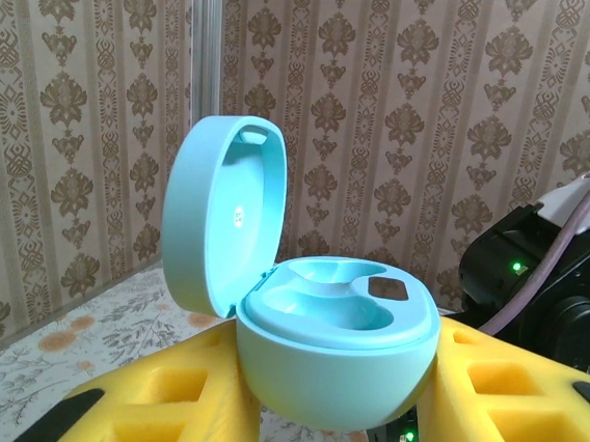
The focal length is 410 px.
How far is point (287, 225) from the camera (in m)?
0.835
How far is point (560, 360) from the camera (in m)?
0.215
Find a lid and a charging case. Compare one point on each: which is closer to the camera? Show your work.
Lid: at (224, 203), depth ≈ 9.1 cm
Charging case: at (338, 356), depth ≈ 6.1 cm
Depths: 6.1 < 9.1
Closer: charging case
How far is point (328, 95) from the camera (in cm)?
73.5
